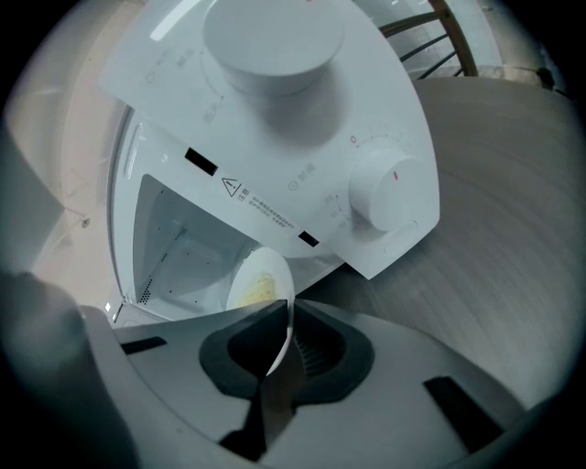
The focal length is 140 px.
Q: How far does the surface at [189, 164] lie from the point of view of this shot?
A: Depth: 0.074 metres.
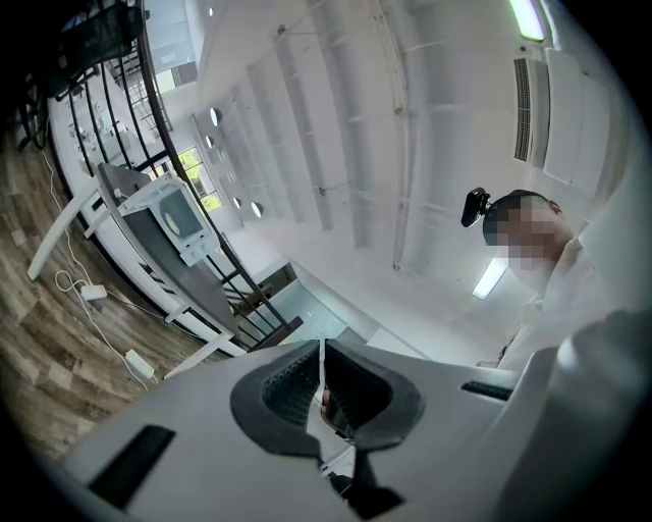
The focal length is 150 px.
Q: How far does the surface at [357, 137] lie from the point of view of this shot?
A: Depth: 2.450 metres.
